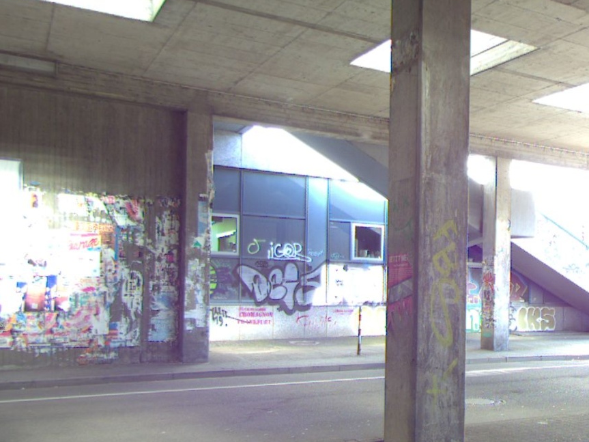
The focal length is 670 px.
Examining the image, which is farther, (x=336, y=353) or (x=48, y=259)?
(x=336, y=353)

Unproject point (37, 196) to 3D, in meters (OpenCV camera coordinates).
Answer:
(-4.16, -0.35, 12.20)

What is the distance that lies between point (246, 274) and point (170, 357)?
4.64 meters

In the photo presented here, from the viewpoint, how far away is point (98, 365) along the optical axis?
11.7 m

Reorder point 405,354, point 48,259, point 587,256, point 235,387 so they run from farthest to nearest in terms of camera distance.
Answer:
point 587,256 → point 48,259 → point 235,387 → point 405,354

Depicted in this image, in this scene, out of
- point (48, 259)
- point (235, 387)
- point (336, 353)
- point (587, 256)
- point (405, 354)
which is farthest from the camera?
point (587, 256)

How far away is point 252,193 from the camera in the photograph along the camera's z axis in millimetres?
17222

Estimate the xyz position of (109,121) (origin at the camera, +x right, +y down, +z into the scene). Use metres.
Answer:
(-3.13, -1.63, 12.69)

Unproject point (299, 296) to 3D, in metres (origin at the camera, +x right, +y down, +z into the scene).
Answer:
(0.18, 1.88, 17.46)

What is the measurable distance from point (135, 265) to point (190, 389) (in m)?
3.66

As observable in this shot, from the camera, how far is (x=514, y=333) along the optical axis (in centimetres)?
1792

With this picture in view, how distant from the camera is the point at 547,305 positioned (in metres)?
20.4

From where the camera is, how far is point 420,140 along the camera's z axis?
5.20m

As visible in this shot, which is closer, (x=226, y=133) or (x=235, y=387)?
(x=235, y=387)

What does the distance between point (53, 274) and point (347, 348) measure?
233 inches

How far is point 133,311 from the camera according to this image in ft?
41.2

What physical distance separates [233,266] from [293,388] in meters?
7.66

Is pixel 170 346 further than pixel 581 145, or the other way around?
pixel 581 145

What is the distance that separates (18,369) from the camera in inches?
443

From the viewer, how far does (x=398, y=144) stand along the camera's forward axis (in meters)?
5.41

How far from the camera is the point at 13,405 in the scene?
28.0ft

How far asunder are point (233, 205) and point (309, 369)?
20.7 ft

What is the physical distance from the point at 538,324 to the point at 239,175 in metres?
10.4
